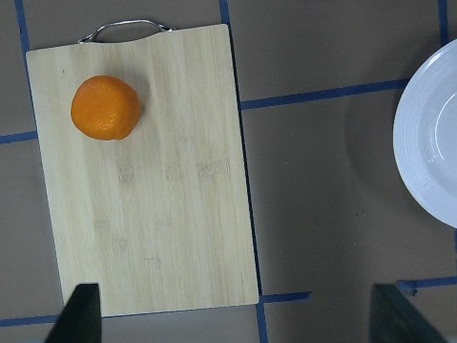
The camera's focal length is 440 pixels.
Give your best guess for how wide the orange is. Report lengths in inches.
Answer:
I'd estimate 2.8 inches.
the depth at the orange in inches?
Answer:
The orange sits about 17.9 inches away.
